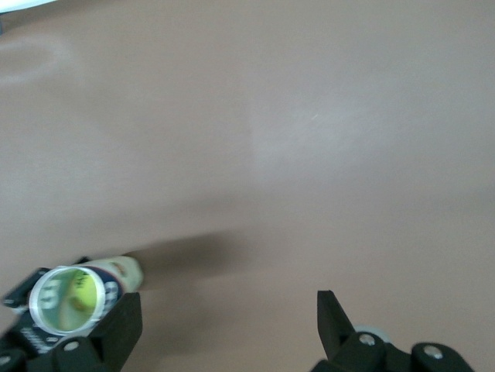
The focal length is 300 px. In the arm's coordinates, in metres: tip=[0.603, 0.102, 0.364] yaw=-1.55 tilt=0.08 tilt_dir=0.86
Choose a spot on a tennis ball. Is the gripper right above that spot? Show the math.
Tennis ball: at (83, 287)
Spot straight below the gripper: (253, 208)
Offset right in the image ≈ -0.225 m
Offset up in the image ≈ -0.084 m
Image right, in the arm's axes = (cos(yaw), sin(yaw)) = (cos(-1.55), sin(-1.55)) = (0.021, -1.000)
Image up, in the arm's axes = (-sin(yaw), cos(yaw)) = (1.000, 0.021)
Move = offset right × image right + offset up × image up = -0.225 × (0.021, -1.000) + (-0.084) × (1.000, 0.021) = (-0.089, 0.223) m
Target = tip + move = (0.603, 0.102) + (-0.089, 0.223) = (0.514, 0.325) m
Distance to move = √((-0.089)² + 0.223²) = 0.240 m
Lined up (within 0.02 m)? 0.240 ≥ 0.02, so no
